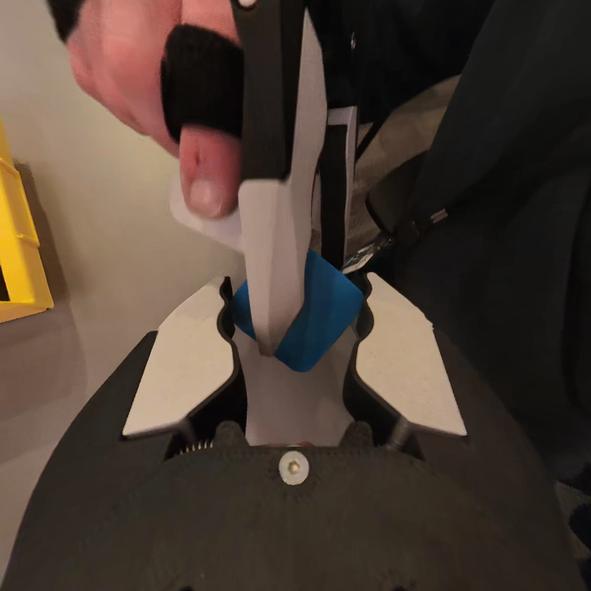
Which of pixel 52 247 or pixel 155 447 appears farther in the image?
pixel 52 247

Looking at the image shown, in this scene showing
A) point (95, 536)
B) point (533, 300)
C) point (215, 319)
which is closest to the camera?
point (95, 536)

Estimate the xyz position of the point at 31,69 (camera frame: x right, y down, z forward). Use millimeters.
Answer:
(-303, -260, 285)

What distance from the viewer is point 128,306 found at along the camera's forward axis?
268 millimetres

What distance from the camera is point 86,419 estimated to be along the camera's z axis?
0.201 ft

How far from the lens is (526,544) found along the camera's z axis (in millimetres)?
43

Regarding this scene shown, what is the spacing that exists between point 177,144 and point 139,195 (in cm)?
25.5

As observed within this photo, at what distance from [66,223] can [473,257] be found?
1.380ft

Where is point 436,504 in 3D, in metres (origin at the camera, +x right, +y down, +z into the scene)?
(0.025, 0.037, 0.044)

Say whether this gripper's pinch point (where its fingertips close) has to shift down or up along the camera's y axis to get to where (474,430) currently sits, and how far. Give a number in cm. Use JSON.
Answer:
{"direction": "down", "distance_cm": 4.2}

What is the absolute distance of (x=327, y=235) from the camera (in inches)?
6.02

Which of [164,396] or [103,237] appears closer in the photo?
[164,396]

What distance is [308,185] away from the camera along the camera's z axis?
8.1cm

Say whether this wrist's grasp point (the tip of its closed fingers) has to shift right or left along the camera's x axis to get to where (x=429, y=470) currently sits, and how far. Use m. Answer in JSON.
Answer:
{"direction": "right", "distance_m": 0.026}

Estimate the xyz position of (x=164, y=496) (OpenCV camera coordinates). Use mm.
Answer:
(-24, 37, 45)

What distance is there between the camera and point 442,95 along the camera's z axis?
149.6 centimetres

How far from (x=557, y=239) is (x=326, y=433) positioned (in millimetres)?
285

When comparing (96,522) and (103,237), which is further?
(103,237)

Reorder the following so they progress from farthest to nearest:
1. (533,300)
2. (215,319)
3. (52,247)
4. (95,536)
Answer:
(52,247) → (533,300) → (215,319) → (95,536)

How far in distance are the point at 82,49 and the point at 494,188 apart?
0.913 feet

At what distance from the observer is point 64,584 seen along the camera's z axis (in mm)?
37

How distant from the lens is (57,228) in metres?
0.263

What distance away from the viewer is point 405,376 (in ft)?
0.234

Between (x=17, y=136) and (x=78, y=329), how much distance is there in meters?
0.222

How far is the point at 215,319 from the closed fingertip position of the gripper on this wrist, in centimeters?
6.1

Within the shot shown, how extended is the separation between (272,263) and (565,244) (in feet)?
0.761

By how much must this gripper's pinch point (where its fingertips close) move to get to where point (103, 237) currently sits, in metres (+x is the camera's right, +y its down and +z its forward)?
(-0.212, -0.053, 0.130)
